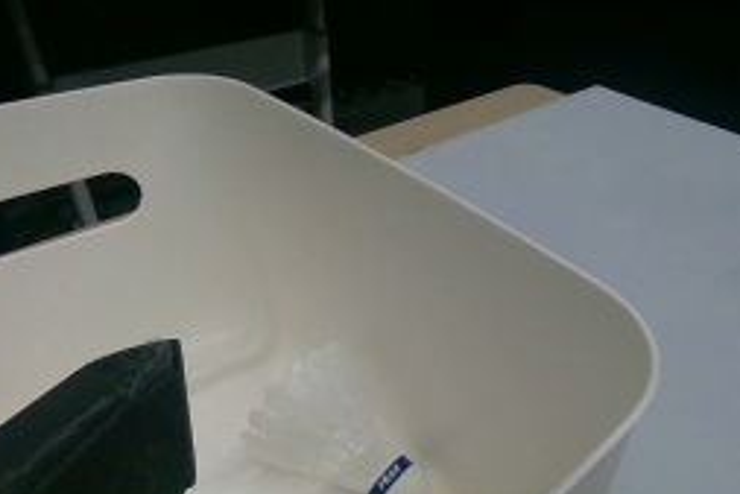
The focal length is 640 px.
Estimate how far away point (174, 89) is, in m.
0.28
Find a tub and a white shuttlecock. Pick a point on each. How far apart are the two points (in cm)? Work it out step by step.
Tub: at (527, 279), depth ≈ 19.2 cm
White shuttlecock: at (337, 445), depth ≈ 28.1 cm
Offset in the image plane ≈ 9.9 cm
Depth offset = 28.1 - 19.2 = 8.9 cm
Straight-line distance = sqrt(offset in the image plane^2 + depth offset^2) = sqrt(9.9^2 + 8.9^2) = 13.3 cm
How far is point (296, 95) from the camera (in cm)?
220.6
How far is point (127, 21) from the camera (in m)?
1.58
